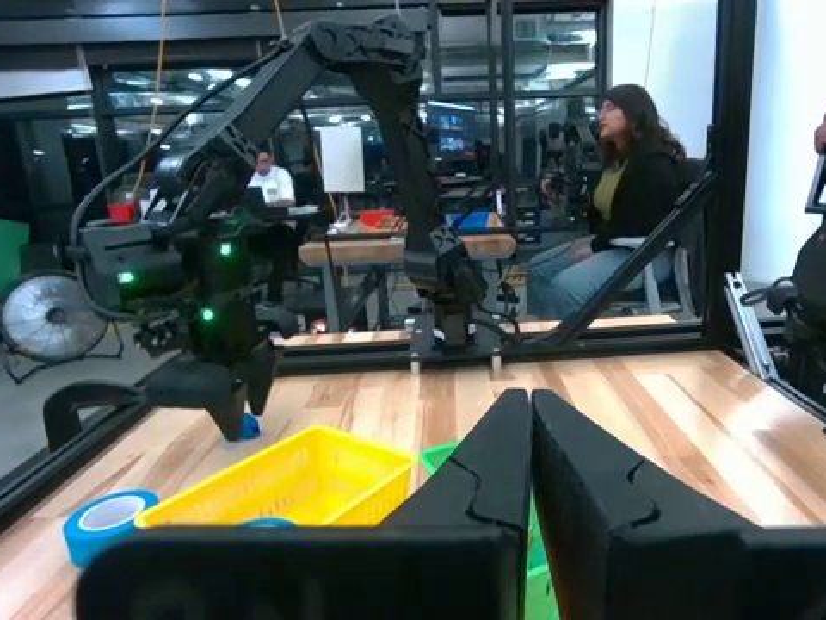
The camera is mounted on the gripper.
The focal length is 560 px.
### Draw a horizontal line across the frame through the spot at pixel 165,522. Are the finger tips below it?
No.

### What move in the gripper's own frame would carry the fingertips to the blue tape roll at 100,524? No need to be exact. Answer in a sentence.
To touch the blue tape roll at 100,524, the robot must shift its gripper 284 millimeters left, 221 millimeters down and 224 millimeters forward.

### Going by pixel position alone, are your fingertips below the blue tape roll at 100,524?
No.

